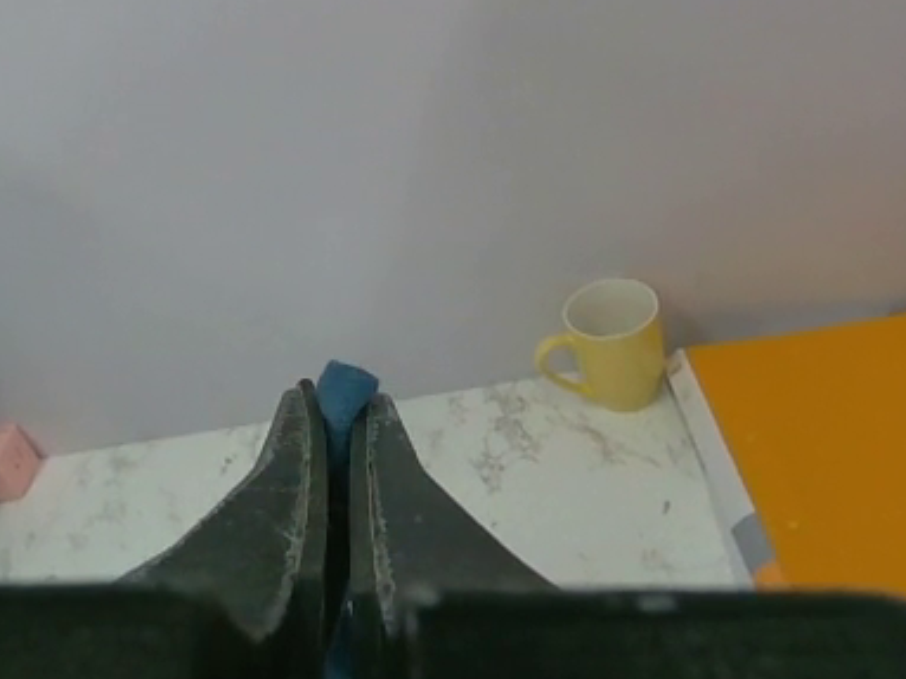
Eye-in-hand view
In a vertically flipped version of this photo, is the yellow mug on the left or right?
Right.
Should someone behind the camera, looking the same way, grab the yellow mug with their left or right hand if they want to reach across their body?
Left.
